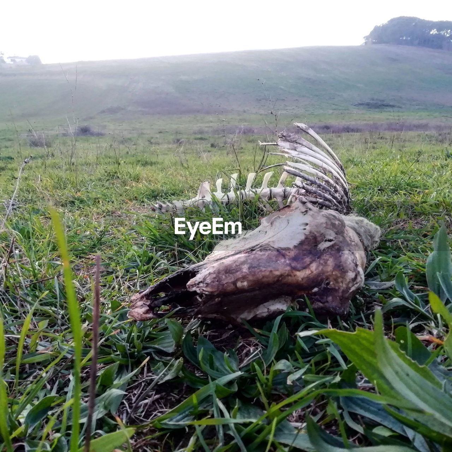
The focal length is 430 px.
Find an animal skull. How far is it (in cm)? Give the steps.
Location: (275, 245)
Endpoints: (134, 318), (347, 200)
Span in the image = sqrt((347 - 134)^2 + (318 - 200)^2) = 244 px
True span: about 23.0 cm
Distance = focal length * true span / span in the image = 430 * 23.0 / 244 = 40.5 cm
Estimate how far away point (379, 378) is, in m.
0.306
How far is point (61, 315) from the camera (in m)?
0.454
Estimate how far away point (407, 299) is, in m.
0.417
